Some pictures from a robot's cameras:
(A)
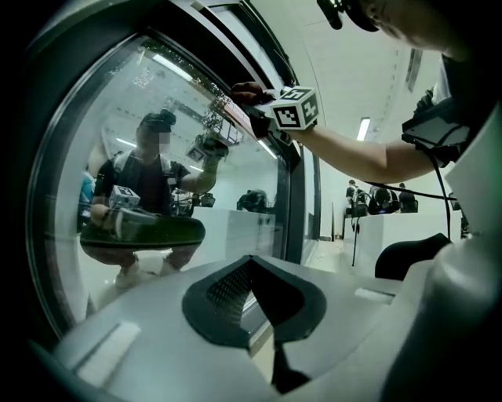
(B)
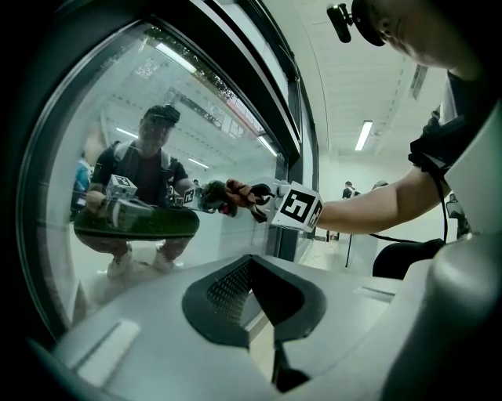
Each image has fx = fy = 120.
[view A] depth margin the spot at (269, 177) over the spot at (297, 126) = 41.2 centimetres
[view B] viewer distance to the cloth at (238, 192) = 26.9 centimetres
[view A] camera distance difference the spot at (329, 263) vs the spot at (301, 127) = 94.9 centimetres
